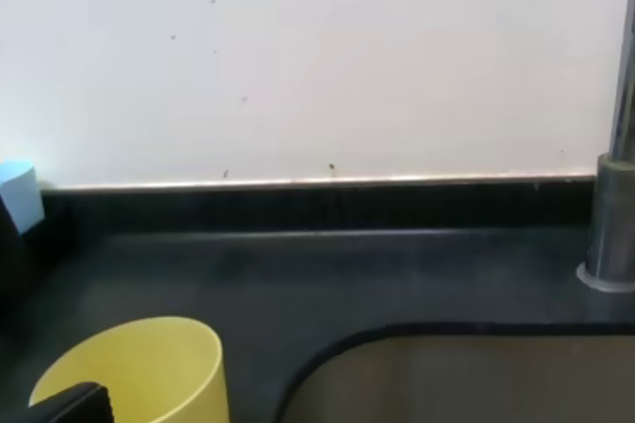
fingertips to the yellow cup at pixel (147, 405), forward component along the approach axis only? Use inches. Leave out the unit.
3.9
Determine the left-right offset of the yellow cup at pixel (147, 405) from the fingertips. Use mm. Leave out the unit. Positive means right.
-120
